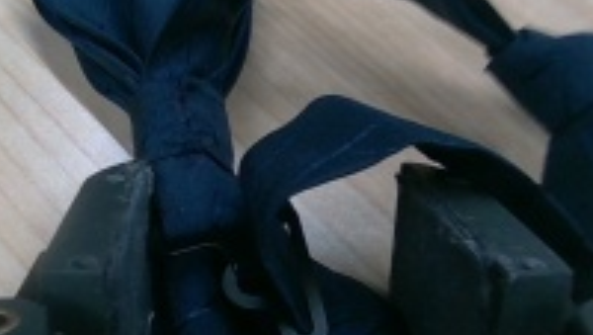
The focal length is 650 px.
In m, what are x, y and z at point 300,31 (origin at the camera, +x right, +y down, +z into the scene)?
(0.001, -0.030, 0.142)

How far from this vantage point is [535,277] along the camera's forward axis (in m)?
0.070

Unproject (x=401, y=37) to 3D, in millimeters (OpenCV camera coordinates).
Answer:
(22, -28, 143)

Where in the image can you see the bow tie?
[191,167]

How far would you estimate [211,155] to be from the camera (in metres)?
0.093

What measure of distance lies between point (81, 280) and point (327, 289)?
0.124 feet

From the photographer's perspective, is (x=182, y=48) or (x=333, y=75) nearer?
(x=182, y=48)

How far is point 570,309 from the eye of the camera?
0.235ft

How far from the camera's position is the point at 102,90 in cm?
12.3

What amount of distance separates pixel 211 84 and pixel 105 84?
0.096ft

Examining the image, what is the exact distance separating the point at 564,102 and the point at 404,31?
5.3 cm

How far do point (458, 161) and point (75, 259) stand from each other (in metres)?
0.051

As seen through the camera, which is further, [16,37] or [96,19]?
[16,37]

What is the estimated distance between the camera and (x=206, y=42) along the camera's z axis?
10.8 centimetres

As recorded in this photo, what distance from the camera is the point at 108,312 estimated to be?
6.5cm

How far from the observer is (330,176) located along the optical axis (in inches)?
3.17

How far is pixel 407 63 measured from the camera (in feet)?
0.457

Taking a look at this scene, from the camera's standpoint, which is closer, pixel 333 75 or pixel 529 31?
pixel 529 31
